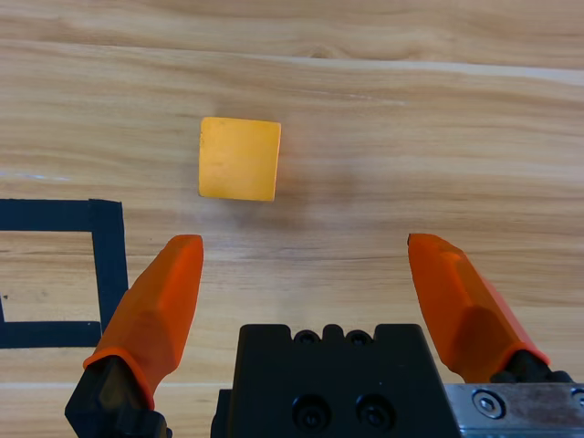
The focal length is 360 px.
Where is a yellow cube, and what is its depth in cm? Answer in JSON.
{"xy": [238, 155], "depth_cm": 17.5}
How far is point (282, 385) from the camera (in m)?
0.069
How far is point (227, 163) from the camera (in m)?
0.175
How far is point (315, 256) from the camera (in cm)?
23.4
